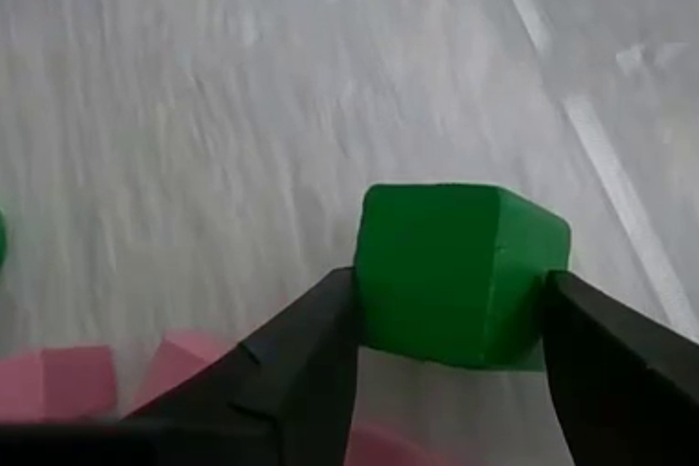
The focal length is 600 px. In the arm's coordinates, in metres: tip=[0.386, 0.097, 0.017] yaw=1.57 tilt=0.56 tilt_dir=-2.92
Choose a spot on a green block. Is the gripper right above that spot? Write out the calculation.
Green block: at (460, 269)
Spot straight below the gripper: (452, 298)
Gap right in the image ≈ 0.002 m
Gap up in the image ≈ 0.004 m
Image right, in the arm's axes = (cos(yaw), sin(yaw)) = (cos(1.57), sin(1.57)) = (0.001, 1.000)
Image up, in the arm's axes = (-sin(yaw), cos(yaw)) = (-1.000, 0.001)
Move = gap right × image right + gap up × image up = 0.002 × (0.001, 1.000) + 0.004 × (-1.000, 0.001) = (-0.004, 0.002) m
Target = tip + move = (0.386, 0.097) + (-0.004, 0.002) = (0.382, 0.099) m
Length of the move = √((-0.004)² + 0.002²) = 0.004 m
Lined up (within 0.02 m)? 0.004 < 0.02, so yes
